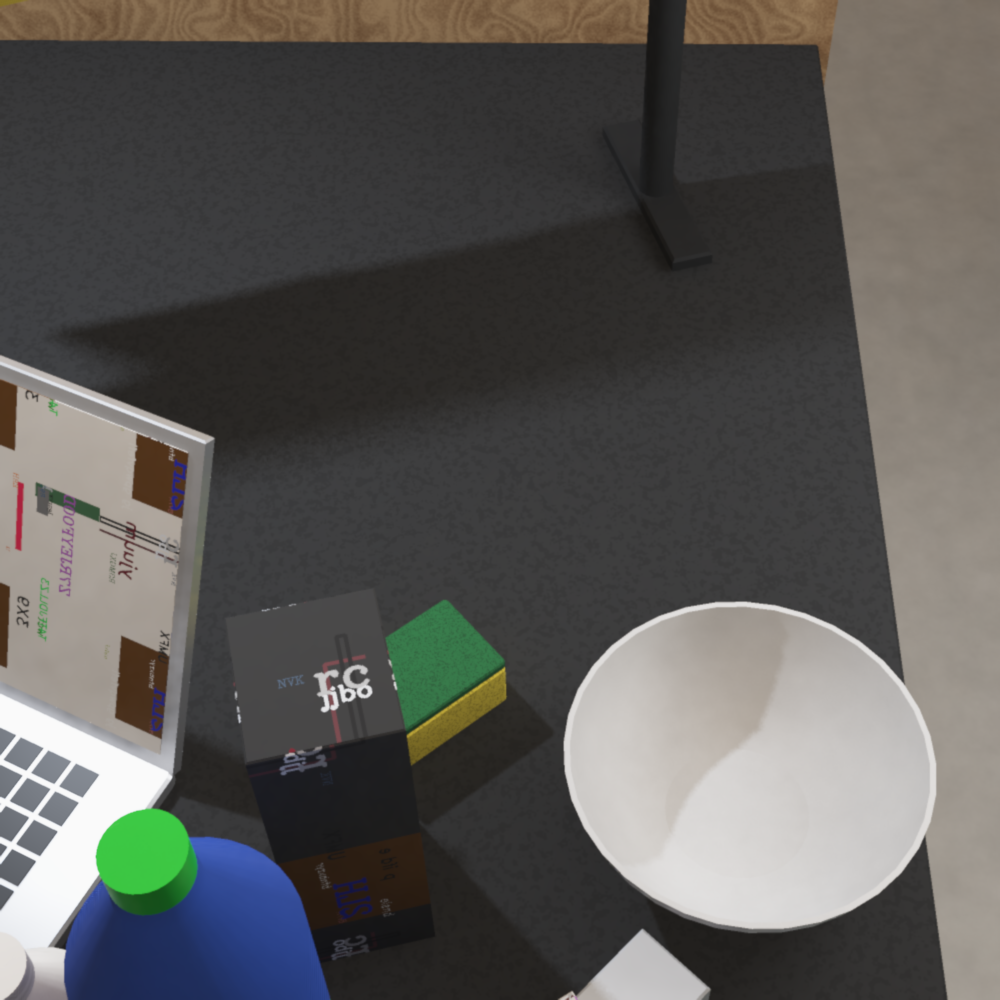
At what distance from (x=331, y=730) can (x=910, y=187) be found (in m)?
2.04

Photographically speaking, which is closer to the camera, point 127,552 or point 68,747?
point 127,552

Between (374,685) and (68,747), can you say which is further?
(68,747)

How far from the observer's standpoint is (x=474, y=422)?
103.0cm

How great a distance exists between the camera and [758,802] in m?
0.85

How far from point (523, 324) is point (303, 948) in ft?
1.98

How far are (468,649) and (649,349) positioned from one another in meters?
0.30

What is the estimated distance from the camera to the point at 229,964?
53.0 centimetres

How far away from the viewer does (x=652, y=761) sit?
859 mm

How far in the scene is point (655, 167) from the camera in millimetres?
1126

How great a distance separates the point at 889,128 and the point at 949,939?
1.39m

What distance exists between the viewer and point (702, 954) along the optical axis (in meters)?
0.80

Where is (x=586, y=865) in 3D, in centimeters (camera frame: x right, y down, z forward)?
(4.6, 19.4, 83.1)

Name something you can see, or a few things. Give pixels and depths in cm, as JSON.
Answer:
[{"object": "box", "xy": [333, 769], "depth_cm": 65.5}]

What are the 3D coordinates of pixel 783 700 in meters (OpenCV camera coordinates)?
(0.157, 0.111, 0.868)

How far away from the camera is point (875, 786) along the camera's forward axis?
827 millimetres

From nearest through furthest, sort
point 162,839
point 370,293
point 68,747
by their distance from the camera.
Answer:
point 162,839 < point 68,747 < point 370,293

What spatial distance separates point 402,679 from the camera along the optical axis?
0.86 m
